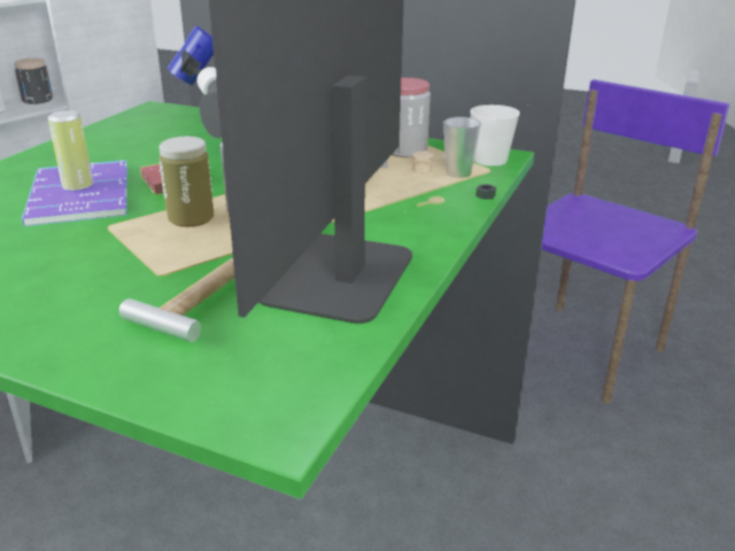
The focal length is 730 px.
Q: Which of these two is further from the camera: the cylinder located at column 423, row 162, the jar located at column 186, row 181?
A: The cylinder.
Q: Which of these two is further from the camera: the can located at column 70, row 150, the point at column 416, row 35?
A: The point at column 416, row 35.
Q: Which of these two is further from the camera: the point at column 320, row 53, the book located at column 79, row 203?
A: The book located at column 79, row 203.
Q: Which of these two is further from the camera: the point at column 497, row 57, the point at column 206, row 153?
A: The point at column 497, row 57.
